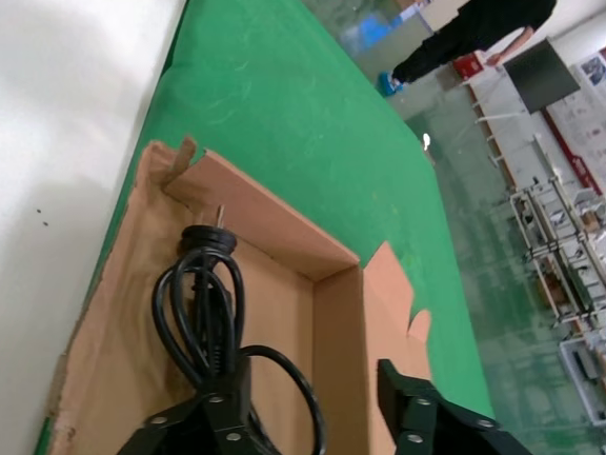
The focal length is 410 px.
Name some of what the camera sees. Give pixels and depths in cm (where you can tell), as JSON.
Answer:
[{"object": "box", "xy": [332, 325], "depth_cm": 36.4}, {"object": "cord", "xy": [201, 307]}]

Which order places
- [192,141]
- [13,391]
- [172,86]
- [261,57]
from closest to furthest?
1. [13,391]
2. [192,141]
3. [172,86]
4. [261,57]

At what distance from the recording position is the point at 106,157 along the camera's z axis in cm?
29.5

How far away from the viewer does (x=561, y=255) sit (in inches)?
197.65

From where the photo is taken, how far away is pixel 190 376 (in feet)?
0.771

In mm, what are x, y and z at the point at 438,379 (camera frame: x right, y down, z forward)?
(173, 195, 528)

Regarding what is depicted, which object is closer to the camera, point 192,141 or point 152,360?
point 152,360

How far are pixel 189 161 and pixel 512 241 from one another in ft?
18.000

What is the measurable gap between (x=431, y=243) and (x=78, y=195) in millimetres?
584

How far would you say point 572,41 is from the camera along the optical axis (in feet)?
20.253

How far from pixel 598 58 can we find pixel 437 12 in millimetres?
2580

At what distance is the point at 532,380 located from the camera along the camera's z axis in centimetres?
338.5

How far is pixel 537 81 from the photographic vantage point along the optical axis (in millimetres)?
5928

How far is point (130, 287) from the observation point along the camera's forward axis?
25.2 centimetres

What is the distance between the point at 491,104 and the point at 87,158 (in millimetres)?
7315

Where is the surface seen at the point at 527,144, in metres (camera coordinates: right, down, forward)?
(3.397, -1.250, 6.169)

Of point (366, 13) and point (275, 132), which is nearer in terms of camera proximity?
point (275, 132)

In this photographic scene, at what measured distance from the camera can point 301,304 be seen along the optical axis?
0.375m
